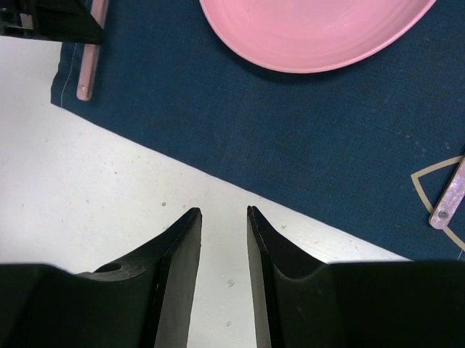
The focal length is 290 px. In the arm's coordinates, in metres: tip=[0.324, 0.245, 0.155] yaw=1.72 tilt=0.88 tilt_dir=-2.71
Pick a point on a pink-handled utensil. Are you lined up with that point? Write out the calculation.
Pink-handled utensil: pixel (99, 10)
Spot straight below the gripper: (272, 191)
Error right in the picture: about -0.174 m
Error up in the picture: about 0.187 m
Picture right, in the arm's axes = (cos(yaw), sin(yaw)) = (cos(1.72), sin(1.72)) = (-0.149, 0.989)
Picture up, in the arm's axes = (-sin(yaw), cos(yaw)) = (-0.989, -0.149)
Move = error right * picture right + error up * picture up = -0.174 * (-0.149, 0.989) + 0.187 * (-0.989, -0.149) = (-0.159, -0.200) m
Target = tip + move = (0.324, 0.245) + (-0.159, -0.200) = (0.165, 0.045) m
Length of the move = sqrt((-0.159)^2 + (-0.200)^2) = 0.256 m
Lined up (within 0.02 m)? 0.256 >= 0.02, so no
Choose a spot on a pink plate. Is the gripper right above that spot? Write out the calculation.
Pink plate: pixel (302, 36)
Spot straight below the gripper: (272, 191)
Error right in the picture: about 0.029 m
Error up in the picture: about 0.132 m
Picture right, in the arm's axes = (cos(yaw), sin(yaw)) = (cos(1.72), sin(1.72)) = (-0.149, 0.989)
Picture up, in the arm's axes = (-sin(yaw), cos(yaw)) = (-0.989, -0.149)
Move = error right * picture right + error up * picture up = 0.029 * (-0.149, 0.989) + 0.132 * (-0.989, -0.149) = (-0.135, 0.009) m
Target = tip + move = (0.324, 0.245) + (-0.135, 0.009) = (0.189, 0.254) m
Length of the move = sqrt((-0.135)^2 + 0.009^2) = 0.135 m
Lined up (within 0.02 m)? 0.135 >= 0.02, so no
